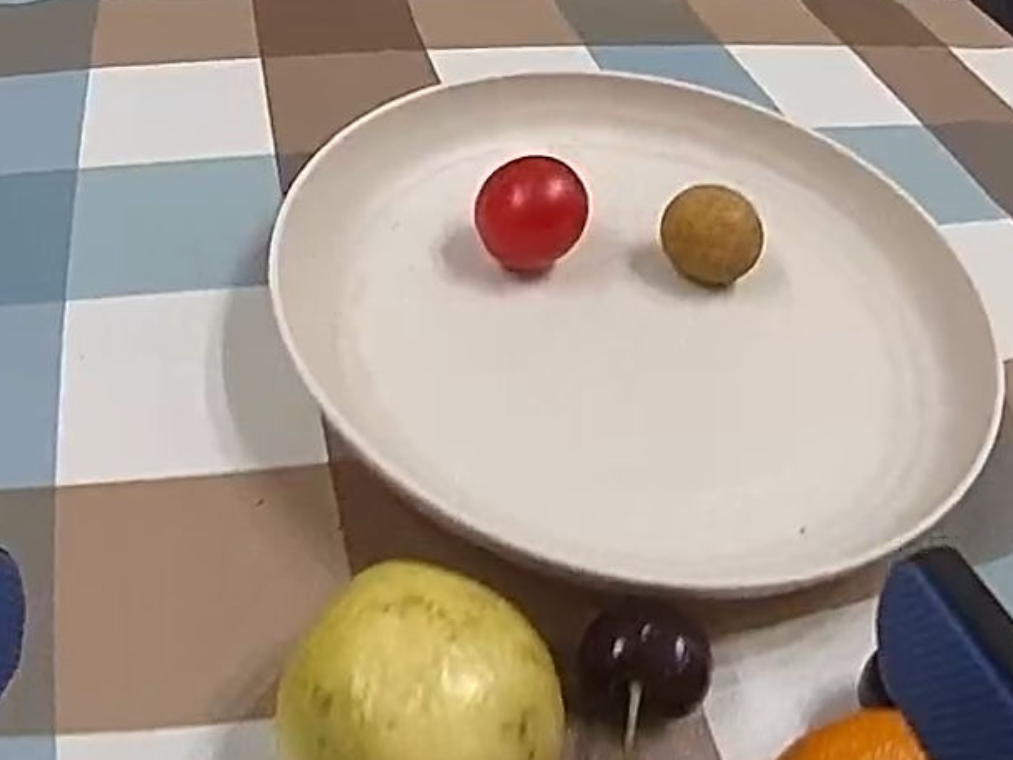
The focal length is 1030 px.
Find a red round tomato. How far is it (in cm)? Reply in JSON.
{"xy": [535, 202], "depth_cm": 27.9}
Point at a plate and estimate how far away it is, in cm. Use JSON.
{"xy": [608, 419], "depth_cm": 25.4}
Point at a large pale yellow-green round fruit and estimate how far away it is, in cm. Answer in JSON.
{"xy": [424, 720], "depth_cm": 14.5}
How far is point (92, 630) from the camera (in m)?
0.197
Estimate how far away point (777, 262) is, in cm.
30.6
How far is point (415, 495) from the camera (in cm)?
20.0
